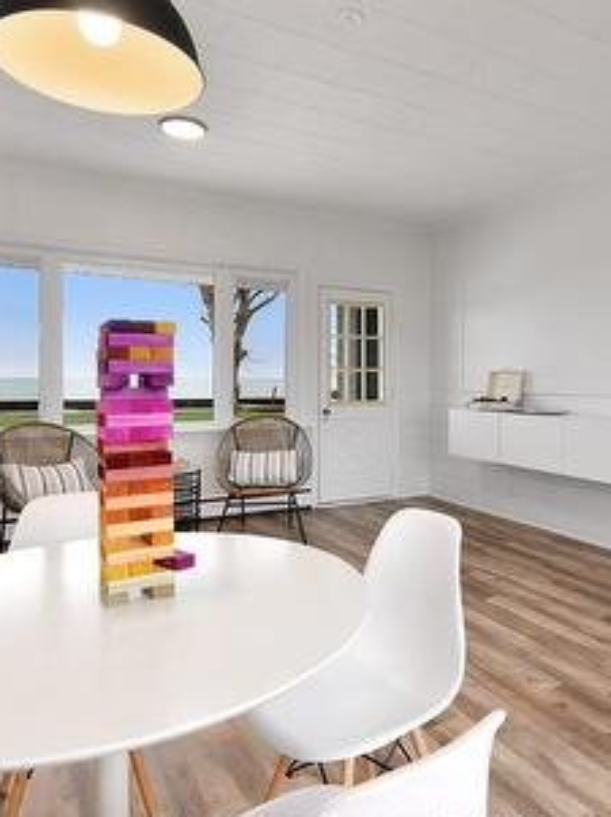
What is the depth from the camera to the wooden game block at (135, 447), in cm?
124.1
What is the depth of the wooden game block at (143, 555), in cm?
124.2
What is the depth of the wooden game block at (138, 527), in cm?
124.1
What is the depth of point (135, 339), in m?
1.303
